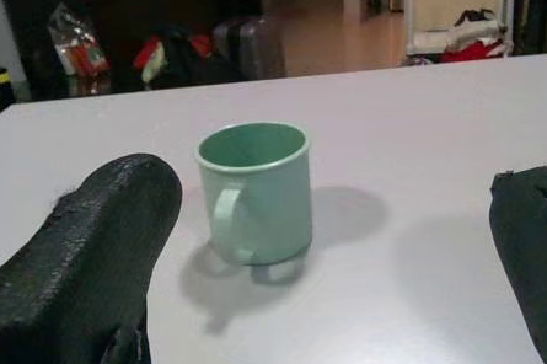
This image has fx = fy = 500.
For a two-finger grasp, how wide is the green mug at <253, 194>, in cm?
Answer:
6.9 cm
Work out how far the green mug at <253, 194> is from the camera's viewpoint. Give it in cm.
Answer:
30.3 cm
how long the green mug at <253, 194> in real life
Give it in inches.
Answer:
3.9 in
